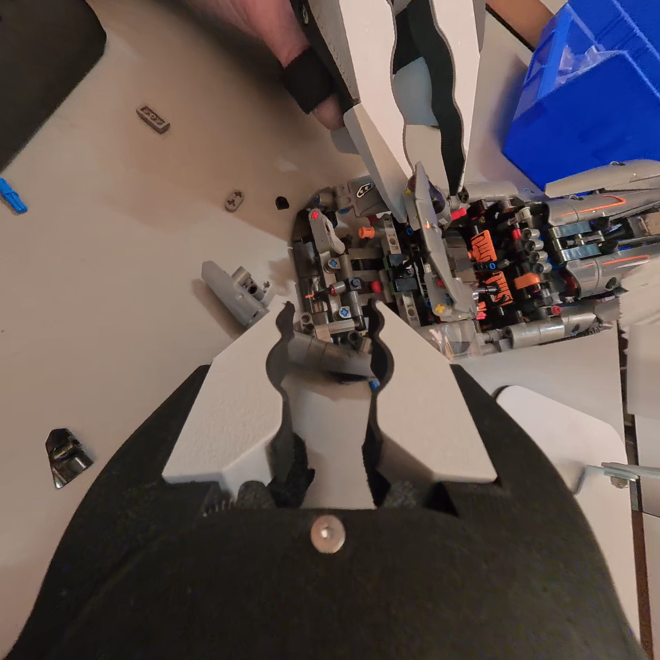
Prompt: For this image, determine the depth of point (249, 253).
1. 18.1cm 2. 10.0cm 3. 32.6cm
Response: 1

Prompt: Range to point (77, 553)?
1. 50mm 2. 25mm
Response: 1

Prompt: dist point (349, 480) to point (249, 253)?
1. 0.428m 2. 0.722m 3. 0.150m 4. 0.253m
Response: 3

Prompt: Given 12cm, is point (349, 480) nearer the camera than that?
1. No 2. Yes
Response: 1

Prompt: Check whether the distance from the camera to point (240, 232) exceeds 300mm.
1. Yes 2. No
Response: 2

